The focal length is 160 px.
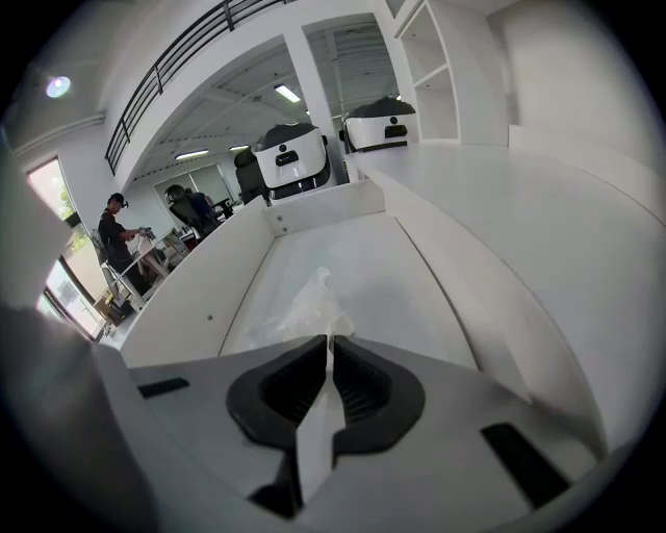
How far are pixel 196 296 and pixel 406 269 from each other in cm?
27.3

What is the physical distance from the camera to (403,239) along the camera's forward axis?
0.813 feet

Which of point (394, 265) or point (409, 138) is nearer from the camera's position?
point (394, 265)

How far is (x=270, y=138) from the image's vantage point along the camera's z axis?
900 millimetres

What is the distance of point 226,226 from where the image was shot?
23.1 cm

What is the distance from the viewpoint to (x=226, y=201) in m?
1.530

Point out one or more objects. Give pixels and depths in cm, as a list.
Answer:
- drawer floor [364,260]: 23.4 cm

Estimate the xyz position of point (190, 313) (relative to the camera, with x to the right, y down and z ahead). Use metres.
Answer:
(-0.167, 0.063, 0.142)

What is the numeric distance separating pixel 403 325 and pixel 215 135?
5.702 m

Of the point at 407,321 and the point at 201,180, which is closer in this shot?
the point at 407,321

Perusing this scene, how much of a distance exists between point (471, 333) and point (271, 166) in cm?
131.3

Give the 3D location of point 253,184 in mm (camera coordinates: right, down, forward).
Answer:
(-883, -849, 1545)

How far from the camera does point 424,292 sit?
0.538 feet

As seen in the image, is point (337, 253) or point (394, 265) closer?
point (394, 265)

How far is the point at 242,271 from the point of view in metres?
0.255

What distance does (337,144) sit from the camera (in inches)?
55.54

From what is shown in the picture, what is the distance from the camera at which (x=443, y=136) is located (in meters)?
0.470

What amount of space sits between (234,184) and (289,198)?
5334 millimetres
